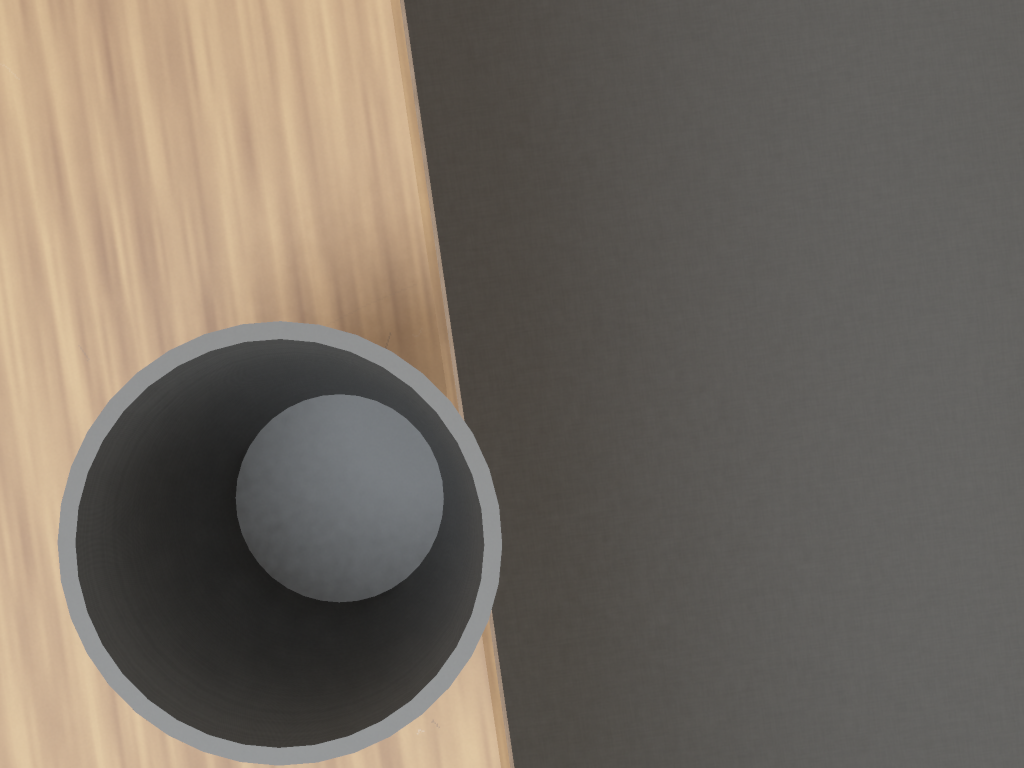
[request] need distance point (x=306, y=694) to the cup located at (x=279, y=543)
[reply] 7.8 cm
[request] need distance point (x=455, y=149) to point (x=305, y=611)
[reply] 74.5 cm
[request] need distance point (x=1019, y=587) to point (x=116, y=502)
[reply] 88.3 cm
